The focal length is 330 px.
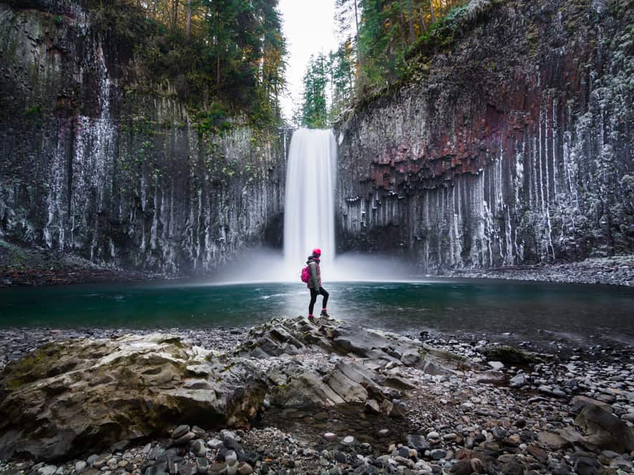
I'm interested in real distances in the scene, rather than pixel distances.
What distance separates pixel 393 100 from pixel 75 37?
25.4 metres

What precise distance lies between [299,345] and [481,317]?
6.01 metres

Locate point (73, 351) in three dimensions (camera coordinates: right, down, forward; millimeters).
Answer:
(-2904, 1357, 3771)

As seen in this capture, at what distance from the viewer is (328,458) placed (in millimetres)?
2803

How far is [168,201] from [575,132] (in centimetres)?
2823

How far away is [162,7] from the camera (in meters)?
29.6

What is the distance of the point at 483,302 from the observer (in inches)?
474

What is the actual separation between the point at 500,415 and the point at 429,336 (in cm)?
400

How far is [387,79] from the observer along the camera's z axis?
93.0ft

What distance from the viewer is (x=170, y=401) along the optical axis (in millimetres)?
3143

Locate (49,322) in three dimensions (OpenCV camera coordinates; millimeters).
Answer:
(-7978, 2551, 9428)

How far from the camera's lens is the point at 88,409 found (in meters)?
2.93

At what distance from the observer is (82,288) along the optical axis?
717 inches

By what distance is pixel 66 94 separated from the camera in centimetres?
2386

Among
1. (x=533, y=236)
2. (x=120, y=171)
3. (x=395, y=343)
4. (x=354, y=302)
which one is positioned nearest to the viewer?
(x=395, y=343)

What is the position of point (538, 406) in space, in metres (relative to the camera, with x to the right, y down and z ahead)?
(2.51, 1.92, 3.78)

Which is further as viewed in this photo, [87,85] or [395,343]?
[87,85]

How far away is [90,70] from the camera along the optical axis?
24.7 meters

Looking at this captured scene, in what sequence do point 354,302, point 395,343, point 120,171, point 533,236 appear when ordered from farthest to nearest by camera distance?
1. point 120,171
2. point 533,236
3. point 354,302
4. point 395,343

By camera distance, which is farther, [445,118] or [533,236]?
[445,118]

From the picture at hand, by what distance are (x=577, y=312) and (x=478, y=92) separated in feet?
64.5

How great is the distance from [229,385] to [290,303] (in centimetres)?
985

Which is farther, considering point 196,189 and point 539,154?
point 196,189
